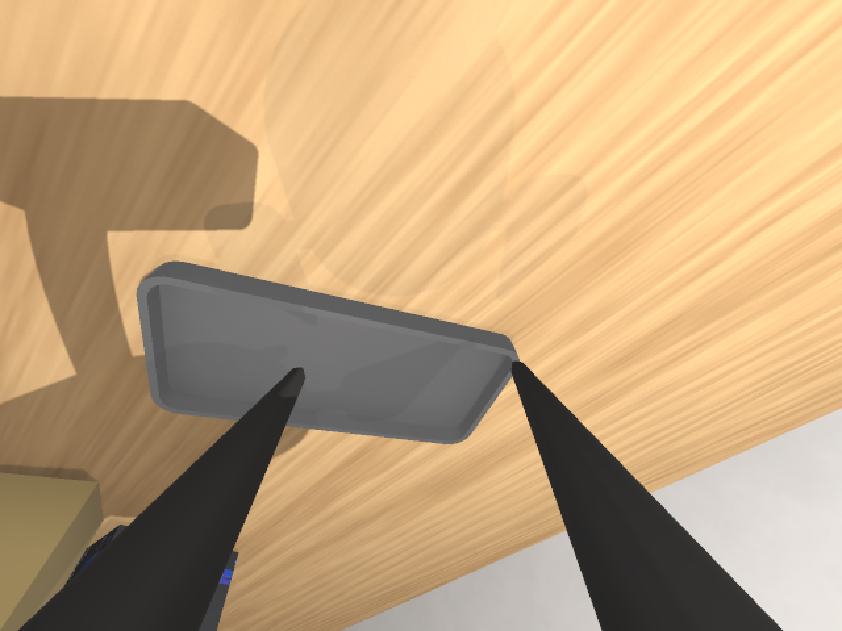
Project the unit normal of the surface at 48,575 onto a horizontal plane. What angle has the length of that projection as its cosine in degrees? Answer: 0 deg.
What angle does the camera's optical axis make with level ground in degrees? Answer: 53 deg.
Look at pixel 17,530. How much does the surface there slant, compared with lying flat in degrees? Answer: 90 deg.
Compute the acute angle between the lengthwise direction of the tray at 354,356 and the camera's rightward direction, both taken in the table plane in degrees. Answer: 20 deg.
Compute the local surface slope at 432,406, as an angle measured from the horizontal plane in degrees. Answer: 0 deg.
